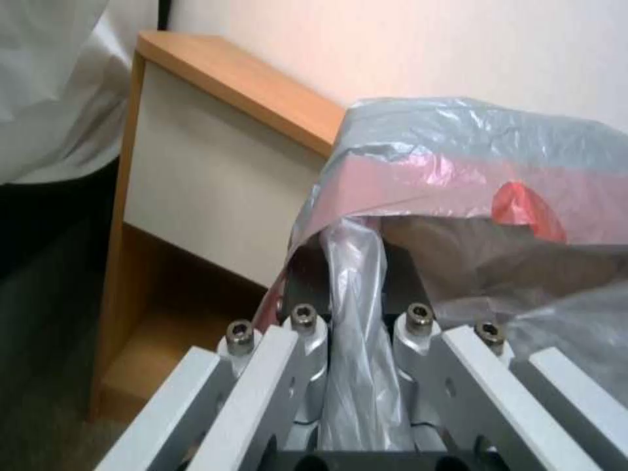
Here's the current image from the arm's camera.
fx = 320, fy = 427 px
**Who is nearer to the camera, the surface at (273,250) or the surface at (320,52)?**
the surface at (273,250)

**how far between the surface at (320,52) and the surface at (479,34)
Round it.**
12 inches

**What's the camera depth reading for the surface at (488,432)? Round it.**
3 inches

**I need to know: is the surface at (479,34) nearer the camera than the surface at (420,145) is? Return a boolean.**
false

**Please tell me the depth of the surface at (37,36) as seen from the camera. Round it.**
7 inches

